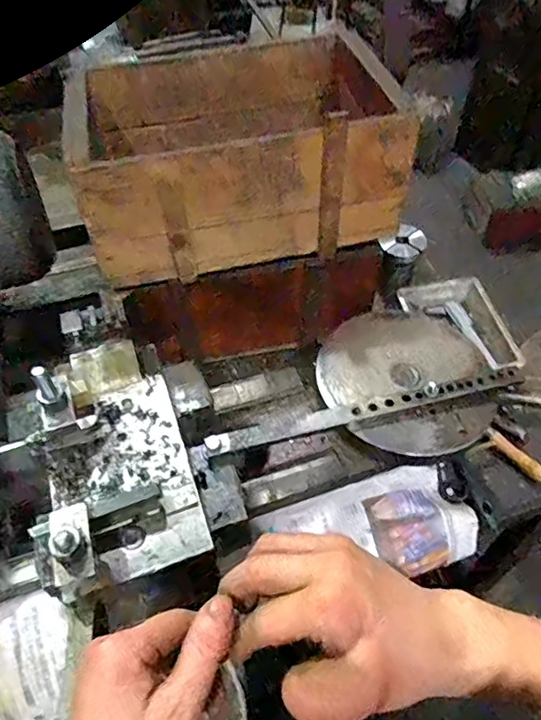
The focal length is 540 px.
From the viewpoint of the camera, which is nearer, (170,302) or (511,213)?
(170,302)

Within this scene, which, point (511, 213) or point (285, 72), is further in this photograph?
point (511, 213)

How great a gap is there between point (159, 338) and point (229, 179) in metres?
0.244

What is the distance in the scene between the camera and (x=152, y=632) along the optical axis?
27.3 cm

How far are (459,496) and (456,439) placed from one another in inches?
5.71

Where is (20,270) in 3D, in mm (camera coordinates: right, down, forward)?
(-311, -111, 667)

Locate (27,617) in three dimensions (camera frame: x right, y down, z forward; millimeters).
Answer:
(-246, 261, 543)

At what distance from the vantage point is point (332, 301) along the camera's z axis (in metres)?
0.710

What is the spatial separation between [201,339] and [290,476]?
10.84 inches

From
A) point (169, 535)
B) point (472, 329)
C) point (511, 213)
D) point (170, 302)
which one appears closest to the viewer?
point (169, 535)

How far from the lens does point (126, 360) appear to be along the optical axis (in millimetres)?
571

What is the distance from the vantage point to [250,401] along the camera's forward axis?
596 mm

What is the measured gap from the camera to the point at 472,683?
0.269 meters

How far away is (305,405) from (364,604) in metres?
0.346

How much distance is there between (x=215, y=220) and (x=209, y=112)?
217mm

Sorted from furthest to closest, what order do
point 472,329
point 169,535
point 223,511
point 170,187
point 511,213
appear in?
point 511,213
point 472,329
point 170,187
point 223,511
point 169,535

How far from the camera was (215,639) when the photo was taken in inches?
10.70

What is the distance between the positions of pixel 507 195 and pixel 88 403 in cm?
203.0

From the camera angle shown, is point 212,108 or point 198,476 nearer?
point 198,476

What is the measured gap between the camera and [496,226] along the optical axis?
2106 mm

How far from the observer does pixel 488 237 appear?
6.963 ft

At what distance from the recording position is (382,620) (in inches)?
10.29

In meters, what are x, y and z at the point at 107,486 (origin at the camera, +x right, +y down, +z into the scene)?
(-0.134, 0.104, 0.440)
